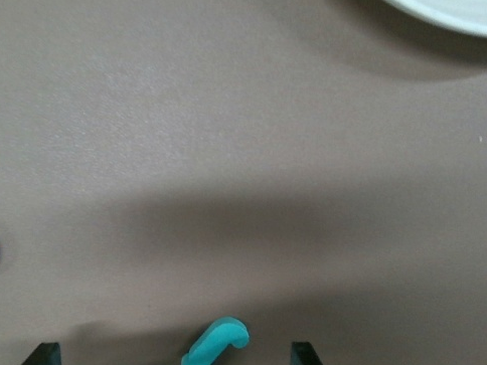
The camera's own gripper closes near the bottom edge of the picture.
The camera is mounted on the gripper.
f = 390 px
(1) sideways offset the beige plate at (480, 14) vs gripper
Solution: 112 mm to the right.
